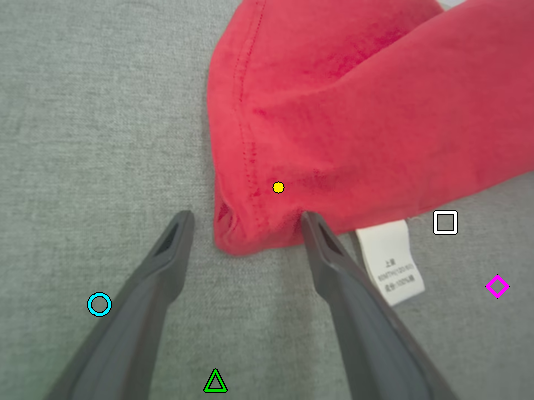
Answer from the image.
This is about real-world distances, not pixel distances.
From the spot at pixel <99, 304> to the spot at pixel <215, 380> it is 0.04 meters.
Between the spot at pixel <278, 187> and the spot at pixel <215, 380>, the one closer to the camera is the spot at pixel <215, 380>.
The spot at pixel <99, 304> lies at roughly 0.08 meters from the camera.
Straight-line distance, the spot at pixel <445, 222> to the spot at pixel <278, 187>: 0.08 meters.
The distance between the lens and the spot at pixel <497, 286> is 0.13 meters.
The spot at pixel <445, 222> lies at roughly 0.13 meters from the camera.
